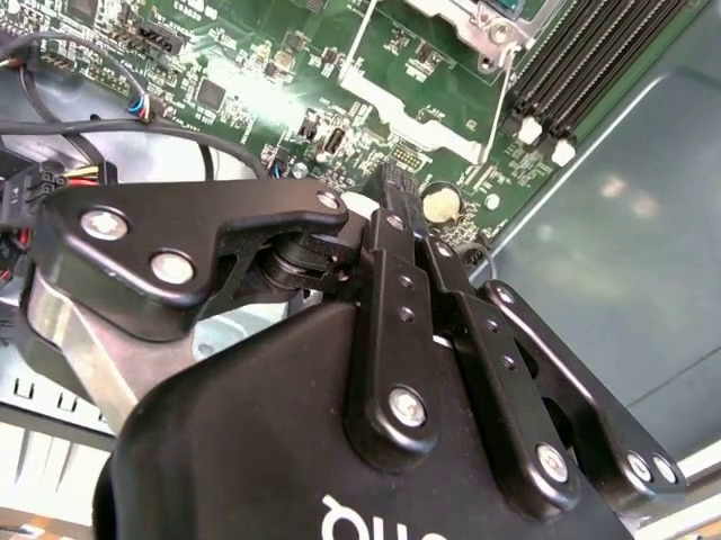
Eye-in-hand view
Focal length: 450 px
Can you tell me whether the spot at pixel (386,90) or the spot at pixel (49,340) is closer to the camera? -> The spot at pixel (49,340)
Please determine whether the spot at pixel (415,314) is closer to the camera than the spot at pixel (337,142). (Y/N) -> Y
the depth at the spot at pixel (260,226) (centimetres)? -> ~9.7 centimeters
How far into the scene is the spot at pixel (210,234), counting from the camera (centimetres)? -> ~8.3 centimeters
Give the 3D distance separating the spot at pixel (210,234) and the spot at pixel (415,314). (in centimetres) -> ~4.3 centimeters
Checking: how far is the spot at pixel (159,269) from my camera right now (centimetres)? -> ~7.1 centimeters
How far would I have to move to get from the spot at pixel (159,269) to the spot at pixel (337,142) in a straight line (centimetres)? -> ~14.8 centimeters
